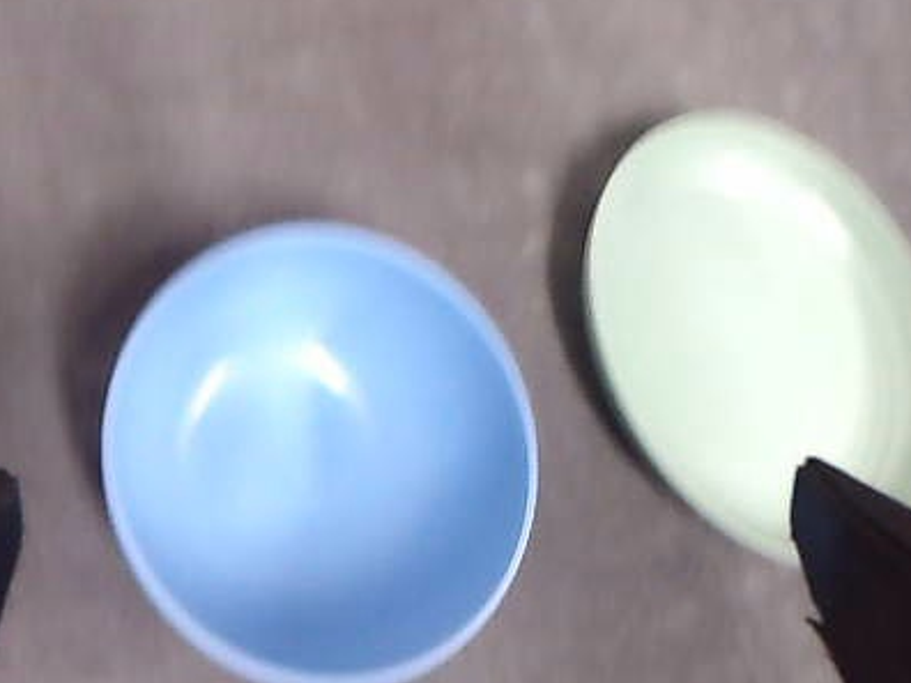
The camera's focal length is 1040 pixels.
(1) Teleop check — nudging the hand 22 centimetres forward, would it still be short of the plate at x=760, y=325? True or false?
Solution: true
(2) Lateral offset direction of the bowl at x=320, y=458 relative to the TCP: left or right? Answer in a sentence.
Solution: To reach the bowl at x=320, y=458, the hand has to go left.
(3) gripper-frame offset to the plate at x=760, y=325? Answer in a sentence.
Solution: Measured from the fingertips in the gripper frame, the plate at x=760, y=325 lies 15.5 centimetres to the right, 12.7 centimetres down and 32.0 centimetres forward.
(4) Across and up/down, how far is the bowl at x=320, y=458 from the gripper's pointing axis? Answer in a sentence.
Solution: The alignment correction needed for the bowl at x=320, y=458 in gripper coordinates is 3.2 centimetres to the left and 12.6 centimetres down.
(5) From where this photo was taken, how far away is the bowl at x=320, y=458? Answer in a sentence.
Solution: The camera is separated from the bowl at x=320, y=458 by 36.2 centimetres.
